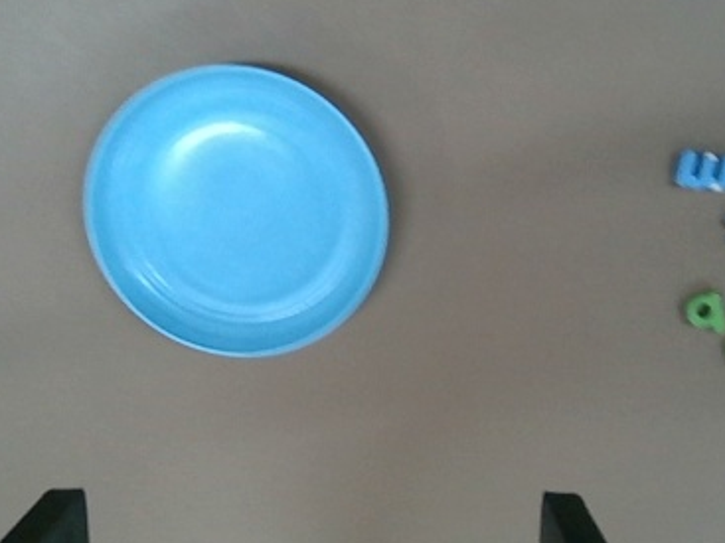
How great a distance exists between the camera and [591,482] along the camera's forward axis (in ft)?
1.961

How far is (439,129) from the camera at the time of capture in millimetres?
505

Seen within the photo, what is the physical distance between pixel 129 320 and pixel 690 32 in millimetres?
430

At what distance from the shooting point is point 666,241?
0.530 m

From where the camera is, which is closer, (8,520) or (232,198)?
(232,198)

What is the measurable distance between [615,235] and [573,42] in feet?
0.445

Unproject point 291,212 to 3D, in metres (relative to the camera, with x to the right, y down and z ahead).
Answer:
(-0.048, -0.040, 0.520)

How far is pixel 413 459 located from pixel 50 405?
0.280 m

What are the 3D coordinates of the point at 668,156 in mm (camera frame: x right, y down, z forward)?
(205, -77, 510)

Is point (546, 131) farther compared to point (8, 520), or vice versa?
point (8, 520)

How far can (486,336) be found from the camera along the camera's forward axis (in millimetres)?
556

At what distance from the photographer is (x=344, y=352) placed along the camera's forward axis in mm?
563

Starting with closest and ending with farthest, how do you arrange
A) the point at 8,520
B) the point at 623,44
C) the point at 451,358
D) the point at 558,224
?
the point at 623,44, the point at 558,224, the point at 451,358, the point at 8,520

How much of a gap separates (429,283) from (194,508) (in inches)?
10.45

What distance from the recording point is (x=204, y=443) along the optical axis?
1.945ft

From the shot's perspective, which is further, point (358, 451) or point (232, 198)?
point (358, 451)

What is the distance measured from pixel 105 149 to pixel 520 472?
38.6 centimetres

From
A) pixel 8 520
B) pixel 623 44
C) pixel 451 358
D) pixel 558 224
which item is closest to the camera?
pixel 623 44

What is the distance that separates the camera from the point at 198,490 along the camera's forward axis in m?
0.608

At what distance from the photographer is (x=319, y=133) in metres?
0.497

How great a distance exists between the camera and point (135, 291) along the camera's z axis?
20.77 inches

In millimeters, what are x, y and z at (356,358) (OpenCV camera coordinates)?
(-4, 63, 564)

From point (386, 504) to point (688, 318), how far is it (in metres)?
0.269
